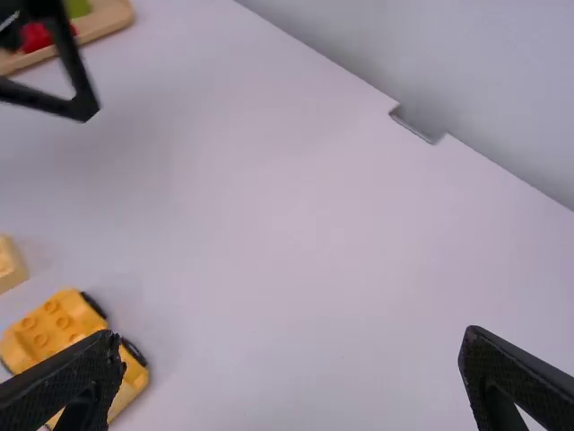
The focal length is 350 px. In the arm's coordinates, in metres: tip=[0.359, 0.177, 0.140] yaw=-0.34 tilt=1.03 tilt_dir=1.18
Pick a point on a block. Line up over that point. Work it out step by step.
Block: at (13, 267)
Spot straight below the gripper: (269, 409)
Offset right in the picture ≈ -0.196 m
Offset up in the picture ≈ 0.091 m
Picture right, in the arm's axes = (cos(yaw), sin(yaw)) = (cos(-0.34), sin(-0.34)) = (0.943, -0.333)
Picture up, in the arm's axes = (-sin(yaw), cos(yaw)) = (0.333, 0.943)
Move = offset right * picture right + offset up * picture up = -0.196 * (0.943, -0.333) + 0.091 * (0.333, 0.943) = (-0.155, 0.151) m
Goal = tip + move = (0.359, 0.177) + (-0.155, 0.151) = (0.204, 0.328) m
Distance to move = sqrt((-0.155)^2 + 0.151^2) = 0.216 m
Already lined up (within 0.02 m)? 0.216 >= 0.02, so no
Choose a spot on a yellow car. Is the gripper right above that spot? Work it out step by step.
Yellow car: at (70, 316)
Spot straight below the gripper: (269, 409)
Offset right in the picture ≈ -0.141 m
Offset up in the picture ≈ 0.054 m
Picture right, in the arm's axes = (cos(yaw), sin(yaw)) = (cos(-0.34), sin(-0.34)) = (0.943, -0.333)
Picture up, in the arm's axes = (-sin(yaw), cos(yaw)) = (0.333, 0.943)
Move = offset right * picture right + offset up * picture up = -0.141 * (0.943, -0.333) + 0.054 * (0.333, 0.943) = (-0.115, 0.098) m
Goal = tip + move = (0.359, 0.177) + (-0.115, 0.098) = (0.244, 0.275) m
Distance to move = sqrt((-0.115)^2 + 0.098^2) = 0.151 m
Lined up (within 0.02 m)? 0.151 >= 0.02, so no
